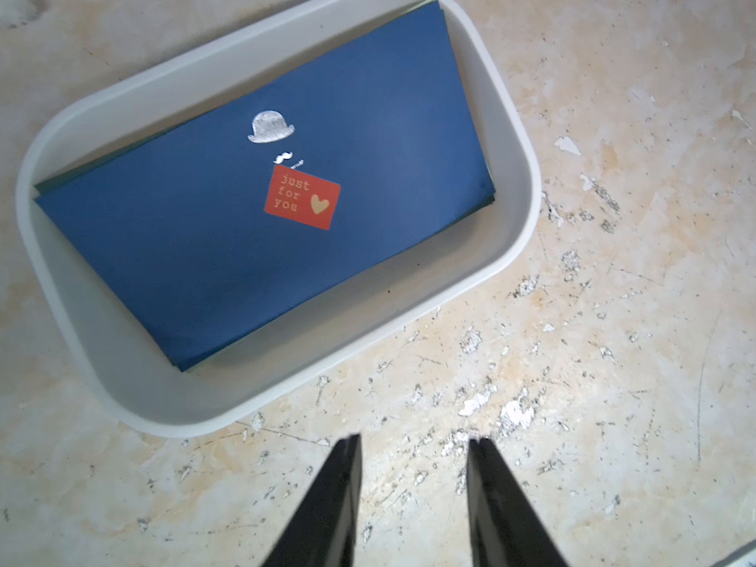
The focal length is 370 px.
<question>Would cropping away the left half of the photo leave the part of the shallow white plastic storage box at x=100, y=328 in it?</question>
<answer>No</answer>
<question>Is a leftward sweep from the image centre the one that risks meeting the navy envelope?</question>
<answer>Yes</answer>
